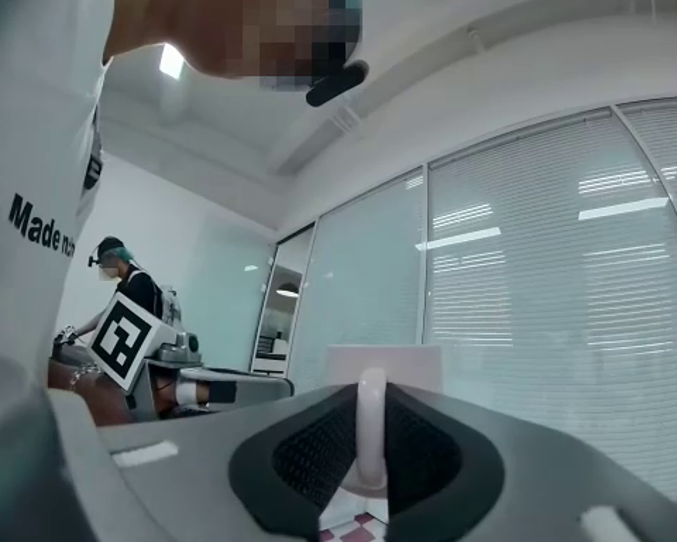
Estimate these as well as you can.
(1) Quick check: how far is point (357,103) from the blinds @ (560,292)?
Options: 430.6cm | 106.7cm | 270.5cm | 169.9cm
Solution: 270.5cm
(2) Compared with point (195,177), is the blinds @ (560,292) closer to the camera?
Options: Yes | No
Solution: Yes
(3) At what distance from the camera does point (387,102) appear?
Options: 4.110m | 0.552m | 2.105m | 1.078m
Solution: 2.105m
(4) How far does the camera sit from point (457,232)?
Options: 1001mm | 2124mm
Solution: 1001mm
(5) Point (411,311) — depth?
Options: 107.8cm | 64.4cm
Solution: 107.8cm
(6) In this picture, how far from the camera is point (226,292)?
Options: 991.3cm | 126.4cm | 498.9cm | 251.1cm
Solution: 251.1cm
